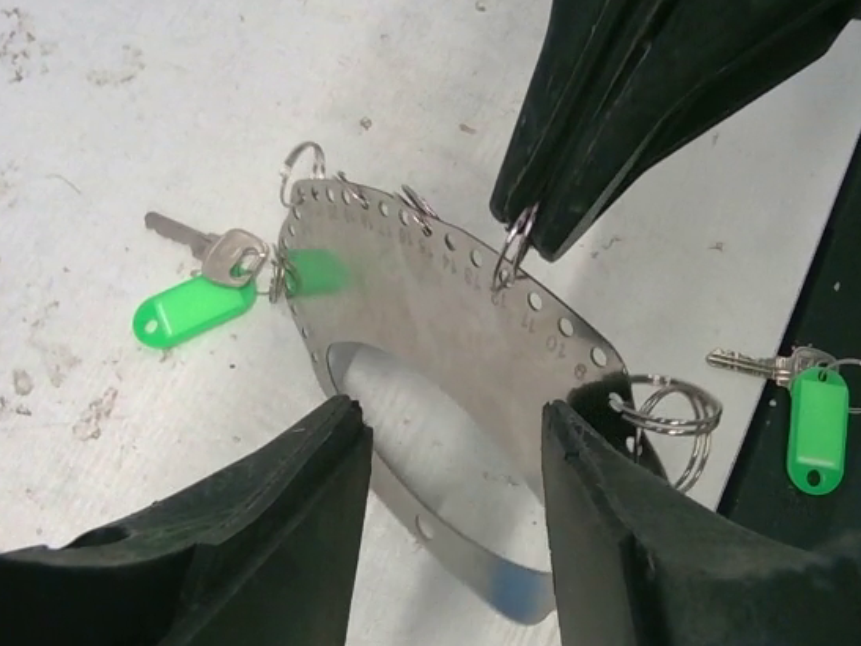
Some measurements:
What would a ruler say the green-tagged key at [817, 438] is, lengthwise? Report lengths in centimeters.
4.8 centimeters.
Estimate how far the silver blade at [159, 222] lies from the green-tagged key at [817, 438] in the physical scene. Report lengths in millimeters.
273 millimeters.
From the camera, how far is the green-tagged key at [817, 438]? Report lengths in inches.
10.2 inches.
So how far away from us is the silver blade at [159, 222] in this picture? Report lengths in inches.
10.9 inches.
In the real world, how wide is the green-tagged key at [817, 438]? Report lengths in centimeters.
2.1 centimeters.
